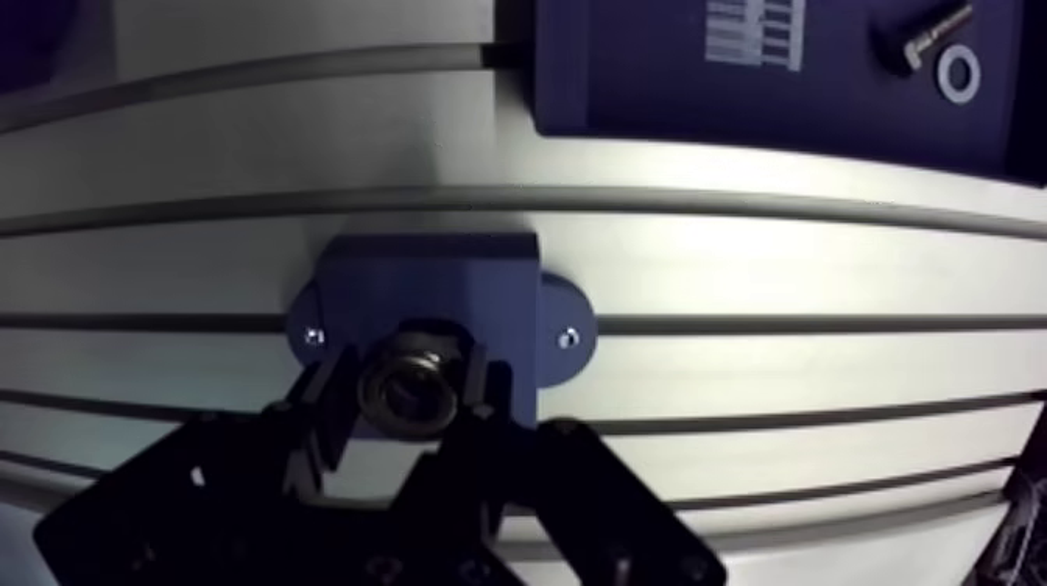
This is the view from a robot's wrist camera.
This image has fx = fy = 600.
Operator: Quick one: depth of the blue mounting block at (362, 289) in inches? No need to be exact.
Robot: 8 inches
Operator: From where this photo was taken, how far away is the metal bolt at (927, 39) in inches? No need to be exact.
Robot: 6 inches
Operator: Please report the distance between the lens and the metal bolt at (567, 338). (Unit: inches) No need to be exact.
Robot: 9 inches
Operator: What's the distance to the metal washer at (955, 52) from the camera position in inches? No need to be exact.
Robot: 7 inches
